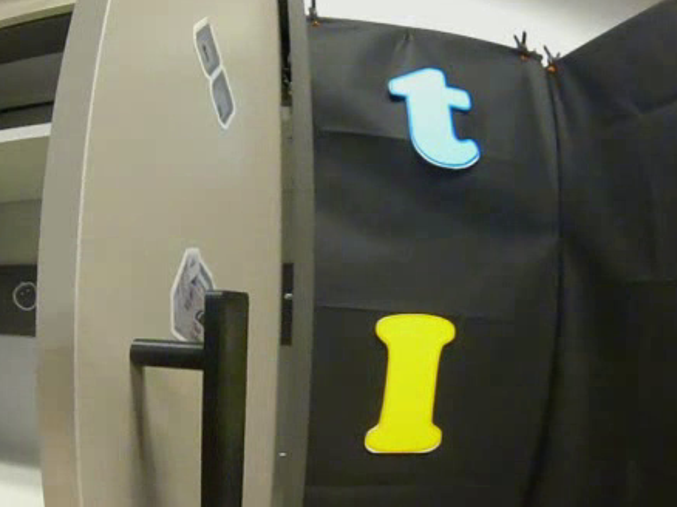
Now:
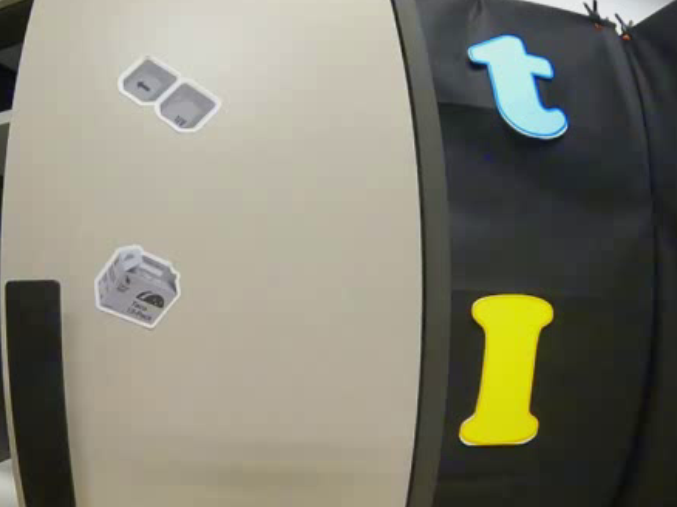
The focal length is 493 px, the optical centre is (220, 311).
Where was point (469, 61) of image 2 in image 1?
[388, 93]
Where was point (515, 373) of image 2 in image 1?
[418, 386]
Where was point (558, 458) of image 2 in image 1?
[461, 466]
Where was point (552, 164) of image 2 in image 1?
[461, 192]
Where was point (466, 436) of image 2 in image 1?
[371, 445]
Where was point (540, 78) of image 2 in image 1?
[457, 109]
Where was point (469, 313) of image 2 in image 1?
[372, 330]
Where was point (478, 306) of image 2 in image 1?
[381, 325]
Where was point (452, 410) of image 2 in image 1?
[356, 419]
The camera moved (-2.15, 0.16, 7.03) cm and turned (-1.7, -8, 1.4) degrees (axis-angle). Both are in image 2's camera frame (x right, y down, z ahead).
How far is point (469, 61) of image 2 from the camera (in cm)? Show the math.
Match in image 1: (388, 93)
Lens distortion: too large to triangulate
Estimated depth ≈ 76.2 cm
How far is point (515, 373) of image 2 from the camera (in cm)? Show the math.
Match in image 1: (418, 386)
Lens distortion: too large to triangulate
Estimated depth ≈ 77.5 cm
